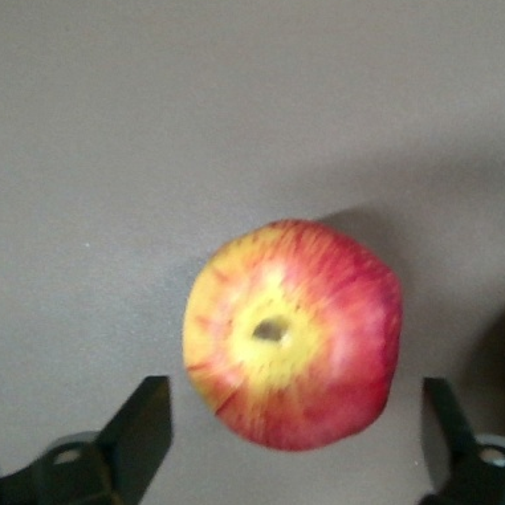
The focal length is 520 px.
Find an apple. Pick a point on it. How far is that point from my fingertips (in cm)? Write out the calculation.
Where the fingertips would meet: pixel (295, 413), depth: about 16.4 cm
Apple: pixel (293, 333), depth: about 14.6 cm
Ahead = object depth - fingertip depth = 14.6 - 16.4 = -1.8 cm
Right of the fingertips: about 0.1 cm
Down from the fingertips: about -3.0 cm
Straight-line distance = sqrt(ahead^2 + right^2 + down^2) = sqrt((-1.8)^2 + 0.1^2 + (-3.0)^2) = 3.5 cm
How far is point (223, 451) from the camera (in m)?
0.210
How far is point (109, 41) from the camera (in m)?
0.221
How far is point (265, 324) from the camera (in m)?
0.147
